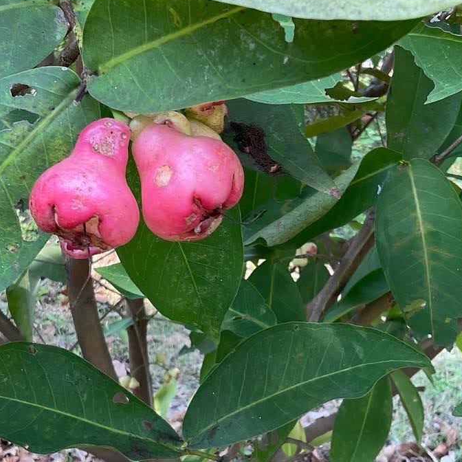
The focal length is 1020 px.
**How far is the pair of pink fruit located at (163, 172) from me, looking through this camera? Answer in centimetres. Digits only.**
44.5

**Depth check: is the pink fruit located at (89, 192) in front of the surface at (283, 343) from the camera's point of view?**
yes

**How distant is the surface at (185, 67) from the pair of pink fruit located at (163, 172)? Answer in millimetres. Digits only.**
48

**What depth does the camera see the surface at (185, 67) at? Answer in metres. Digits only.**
0.421

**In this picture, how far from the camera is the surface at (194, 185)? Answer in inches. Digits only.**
17.3

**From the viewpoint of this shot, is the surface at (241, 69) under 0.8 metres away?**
yes

